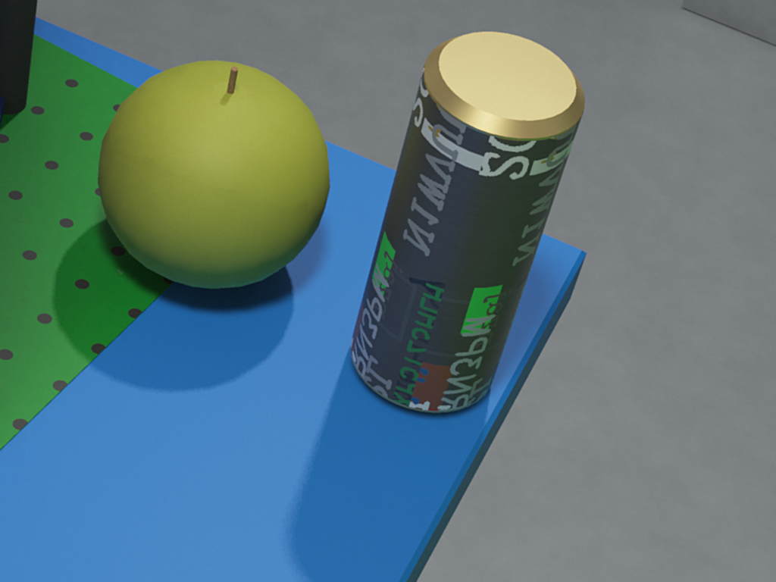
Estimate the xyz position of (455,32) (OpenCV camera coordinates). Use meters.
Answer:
(0.079, -0.301, 2.463)

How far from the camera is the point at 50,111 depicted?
82.6 cm

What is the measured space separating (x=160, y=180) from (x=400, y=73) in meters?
1.68

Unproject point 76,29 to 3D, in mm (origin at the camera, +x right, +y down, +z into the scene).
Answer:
(-342, -286, 2324)

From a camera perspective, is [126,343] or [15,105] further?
[15,105]

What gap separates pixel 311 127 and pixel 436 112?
90 mm

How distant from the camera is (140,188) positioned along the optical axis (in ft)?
2.38

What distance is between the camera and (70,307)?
75.0 cm

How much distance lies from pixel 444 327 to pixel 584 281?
148.5 cm

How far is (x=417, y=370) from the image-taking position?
28.75 inches

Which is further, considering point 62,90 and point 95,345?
point 62,90

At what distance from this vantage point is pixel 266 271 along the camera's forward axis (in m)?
0.75

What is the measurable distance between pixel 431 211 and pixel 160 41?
1692 mm

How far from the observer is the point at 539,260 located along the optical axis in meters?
0.82

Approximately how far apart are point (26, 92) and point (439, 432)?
21.6cm

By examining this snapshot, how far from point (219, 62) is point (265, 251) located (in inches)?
2.82

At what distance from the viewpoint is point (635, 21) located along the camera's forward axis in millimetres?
2554

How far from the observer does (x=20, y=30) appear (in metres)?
0.79

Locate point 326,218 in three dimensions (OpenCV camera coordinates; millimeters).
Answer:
(-23, -28, 814)

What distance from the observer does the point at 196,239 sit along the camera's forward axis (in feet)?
2.38

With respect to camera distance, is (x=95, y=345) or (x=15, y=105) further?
(x=15, y=105)
